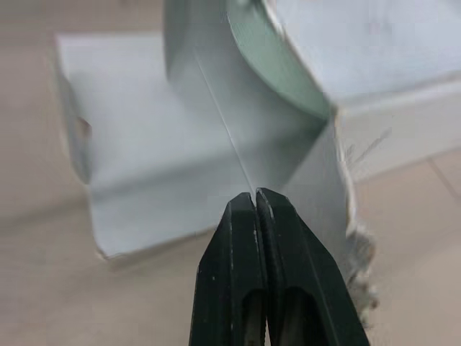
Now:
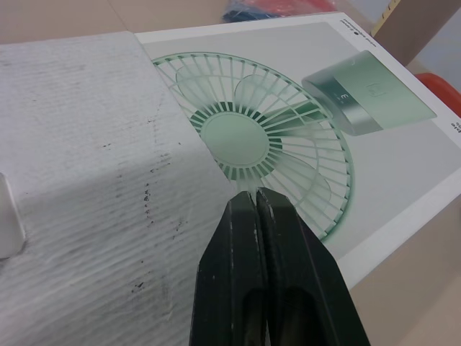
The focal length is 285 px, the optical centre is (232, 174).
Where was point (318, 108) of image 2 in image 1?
out of view
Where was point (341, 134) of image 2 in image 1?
out of view
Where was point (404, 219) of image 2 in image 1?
out of view
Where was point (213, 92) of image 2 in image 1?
out of view
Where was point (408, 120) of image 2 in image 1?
out of view
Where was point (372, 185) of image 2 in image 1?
out of view
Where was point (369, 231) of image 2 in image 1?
out of view
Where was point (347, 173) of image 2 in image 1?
out of view
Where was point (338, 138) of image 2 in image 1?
out of view
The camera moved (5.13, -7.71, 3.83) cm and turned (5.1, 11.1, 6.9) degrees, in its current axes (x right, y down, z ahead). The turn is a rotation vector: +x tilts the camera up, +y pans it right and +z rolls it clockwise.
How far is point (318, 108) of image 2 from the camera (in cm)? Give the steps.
In image 1: out of view, so can't triangulate
Depth ≈ 14.3 cm
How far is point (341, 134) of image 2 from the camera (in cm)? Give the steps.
In image 1: out of view, so can't triangulate
Depth ≈ 13.7 cm
